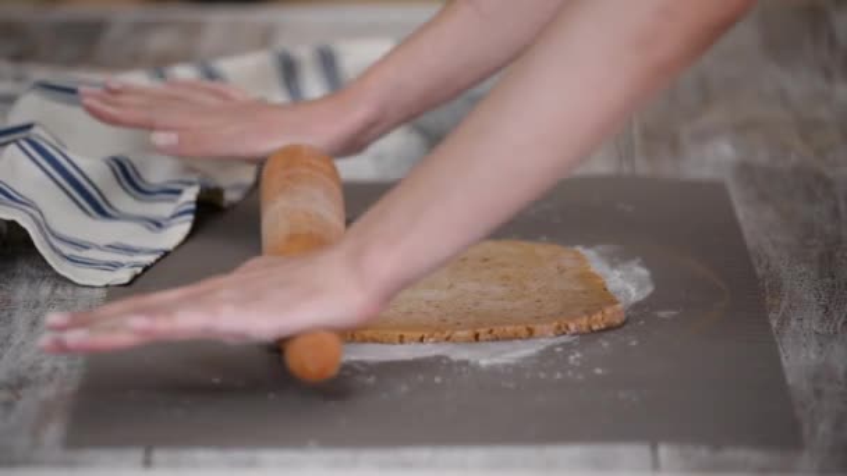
range to the gray baking mat located at (457,401):
1.26 meters.
camera depth of the dough located at (498,299):
1.40 meters.
range to the rolling pin located at (298,234):
1.40 meters.
line length the gray baking mat located at (457,401) to the rolling pin located at (298,234):
0.21 meters.
the surface at (559,138) range from camera:
1.23 meters.
distance from the surface at (790,280) to the dough located at (498,299):
0.24 meters.
Euclidean distance the surface at (539,176) to the surface at (559,138):
0.03 meters.
